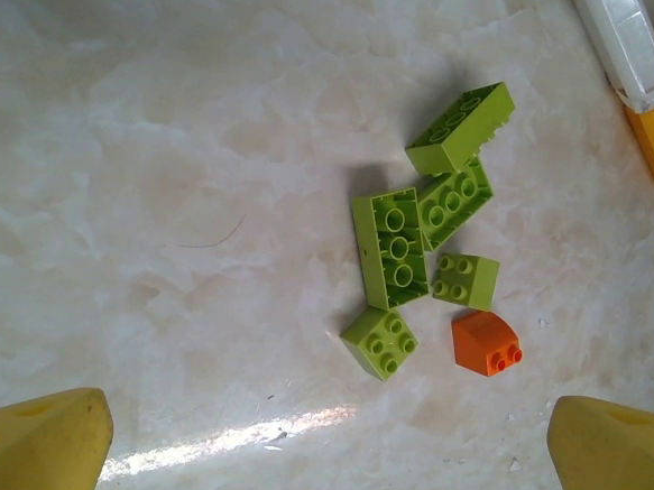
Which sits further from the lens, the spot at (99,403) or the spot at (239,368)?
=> spot at (239,368)
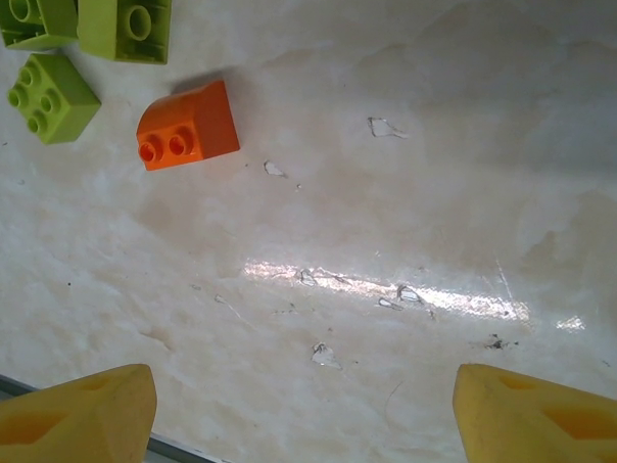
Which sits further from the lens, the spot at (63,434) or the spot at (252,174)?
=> spot at (252,174)
